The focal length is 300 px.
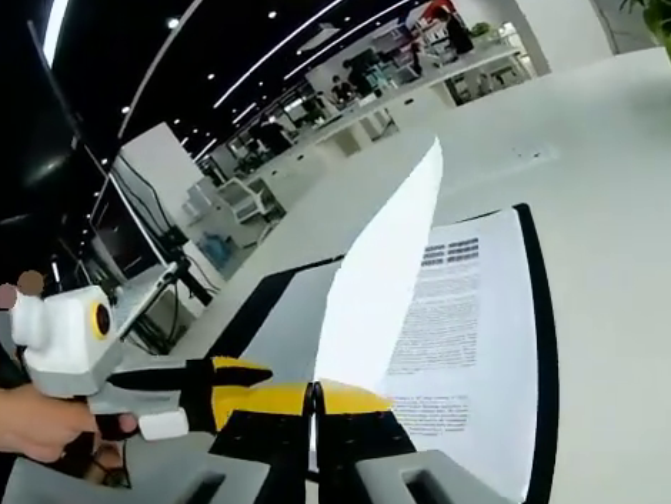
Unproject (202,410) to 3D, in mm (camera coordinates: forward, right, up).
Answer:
(160, -84, -103)

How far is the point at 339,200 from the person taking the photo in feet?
2.430

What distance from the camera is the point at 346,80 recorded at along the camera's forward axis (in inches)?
211.12

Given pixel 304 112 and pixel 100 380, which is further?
pixel 304 112

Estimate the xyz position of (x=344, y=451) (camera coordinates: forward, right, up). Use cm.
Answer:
(6.6, 0.4, -5.2)

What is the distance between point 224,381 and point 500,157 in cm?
50.7

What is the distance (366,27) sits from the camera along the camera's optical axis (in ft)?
16.750

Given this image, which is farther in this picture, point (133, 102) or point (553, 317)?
point (133, 102)

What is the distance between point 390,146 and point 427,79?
1862 mm

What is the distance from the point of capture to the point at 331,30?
5.063 metres

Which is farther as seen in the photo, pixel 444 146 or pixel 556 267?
pixel 444 146

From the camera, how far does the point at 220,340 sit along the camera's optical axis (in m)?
0.479

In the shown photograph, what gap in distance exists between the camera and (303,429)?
0.075 m

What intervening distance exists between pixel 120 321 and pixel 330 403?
60.1 centimetres

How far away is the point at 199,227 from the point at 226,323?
388.8 centimetres

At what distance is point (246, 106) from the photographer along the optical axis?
17.143ft

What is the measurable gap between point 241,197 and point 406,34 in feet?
12.398

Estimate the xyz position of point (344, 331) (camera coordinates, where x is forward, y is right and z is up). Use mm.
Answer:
(135, 5, -37)

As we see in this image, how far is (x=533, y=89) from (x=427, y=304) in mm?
777

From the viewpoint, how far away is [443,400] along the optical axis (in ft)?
0.600

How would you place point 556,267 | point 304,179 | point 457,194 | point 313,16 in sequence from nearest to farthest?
point 556,267, point 457,194, point 304,179, point 313,16

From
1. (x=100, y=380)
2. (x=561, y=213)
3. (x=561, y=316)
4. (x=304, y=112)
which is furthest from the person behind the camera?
(x=304, y=112)

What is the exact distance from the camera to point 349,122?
8.269 feet
